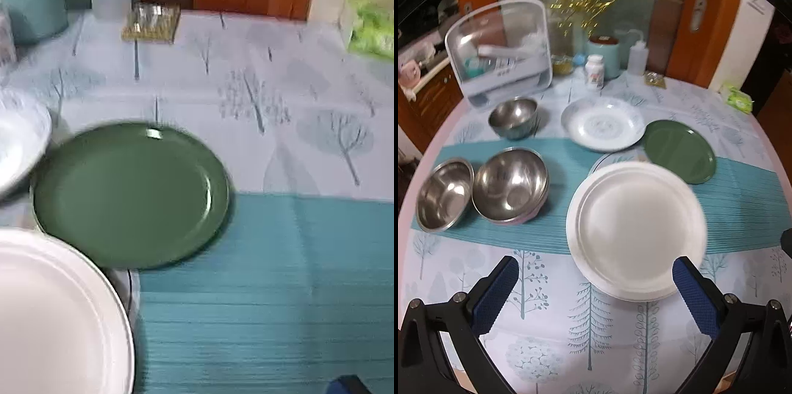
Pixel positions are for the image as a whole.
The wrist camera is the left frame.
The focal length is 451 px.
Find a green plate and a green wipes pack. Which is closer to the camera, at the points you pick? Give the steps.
Green plate: at (132, 195), depth ≈ 40.9 cm
Green wipes pack: at (383, 31), depth ≈ 56.3 cm
Compare the depths: 40.9 < 56.3
Closer to the camera: green plate
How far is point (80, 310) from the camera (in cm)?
34.5
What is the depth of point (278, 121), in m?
0.482
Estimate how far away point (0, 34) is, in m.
0.495
